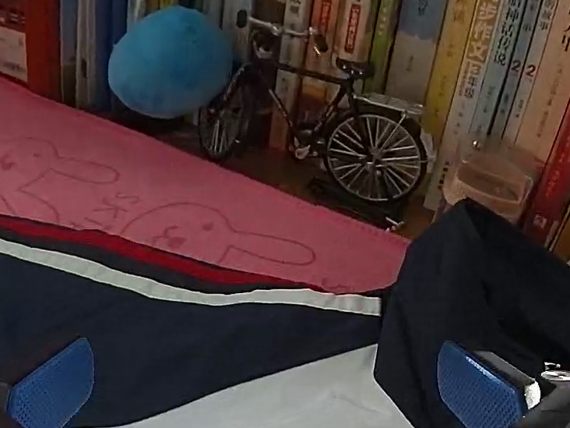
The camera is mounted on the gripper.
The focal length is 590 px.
To place the model bicycle at the blue plush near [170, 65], the robot would have to move it horizontally to the left in the image.
For the model bicycle versus the blue plush in the camera frame, the vertical direction is down.
